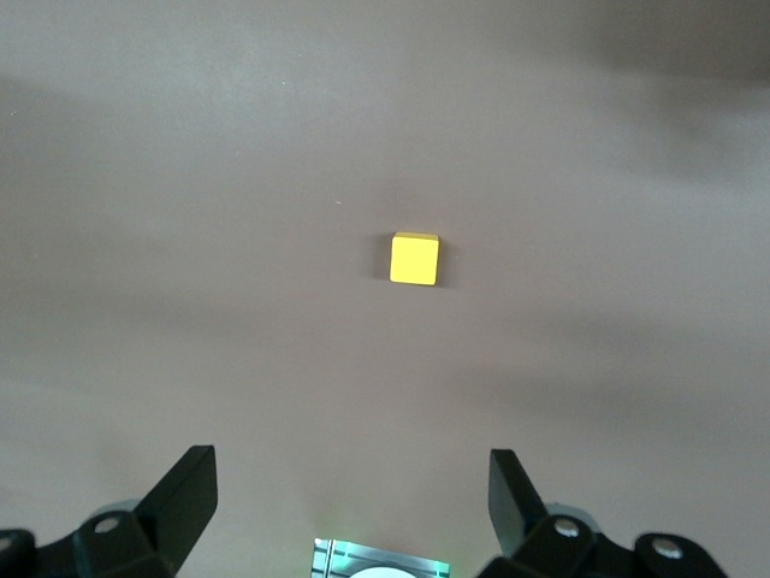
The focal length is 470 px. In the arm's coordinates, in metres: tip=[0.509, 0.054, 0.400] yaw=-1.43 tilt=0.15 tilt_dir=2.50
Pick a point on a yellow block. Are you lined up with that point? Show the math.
Yellow block: pixel (415, 249)
Going straight down, the gripper lands at: (408, 274)
Offset right in the image ≈ 0.008 m
Offset up in the image ≈ 0.027 m
Image right, in the arm's axes = (cos(yaw), sin(yaw)) = (cos(-1.43), sin(-1.43)) = (0.140, -0.990)
Image up, in the arm's axes = (-sin(yaw), cos(yaw)) = (0.990, 0.140)
Move = offset right × image right + offset up × image up = 0.008 × (0.140, -0.990) + 0.027 × (0.990, 0.140) = (0.028, -0.004) m
Goal = tip + move = (0.509, 0.054) + (0.028, -0.004) = (0.537, 0.050) m
Distance to move = √(0.028² + (-0.004)²) = 0.028 m
Lined up (within 0.02 m)? 0.028 ≥ 0.02, so no
